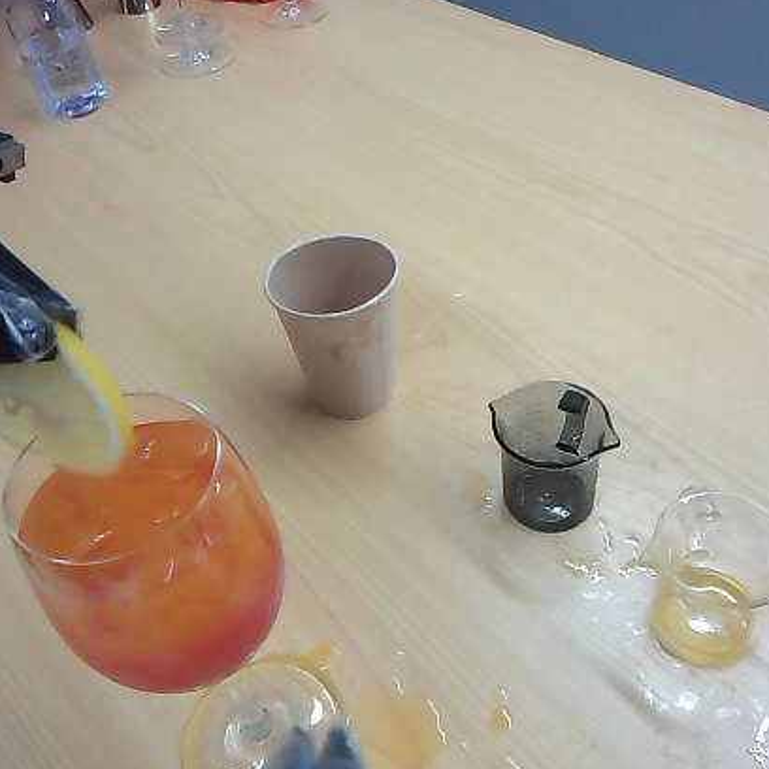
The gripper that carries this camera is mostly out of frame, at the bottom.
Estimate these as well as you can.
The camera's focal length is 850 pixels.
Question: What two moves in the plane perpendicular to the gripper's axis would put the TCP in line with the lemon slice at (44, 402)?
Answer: Move 9.5 centimetres to the left and 4.4 centimetres down.

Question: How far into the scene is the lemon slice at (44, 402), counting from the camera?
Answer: Looks like 24.4 centimetres.

